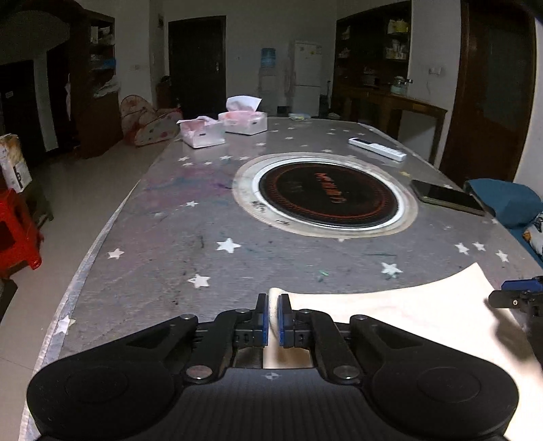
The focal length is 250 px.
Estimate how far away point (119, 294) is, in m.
0.213
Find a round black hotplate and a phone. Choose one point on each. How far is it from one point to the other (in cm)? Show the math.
Round black hotplate: pixel (331, 195), depth ≈ 39.0 cm
Phone: pixel (430, 193), depth ≈ 39.0 cm
Difference across the image ≈ 19.6 cm
Depth difference = 39.0 − 39.0 = 0.0 cm
Straight-line distance = √(difference across the image² + depth difference²) = √(19.6² + 0.0²) = 19.6 cm
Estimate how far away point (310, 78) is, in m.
3.681
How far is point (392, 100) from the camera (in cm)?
171.0
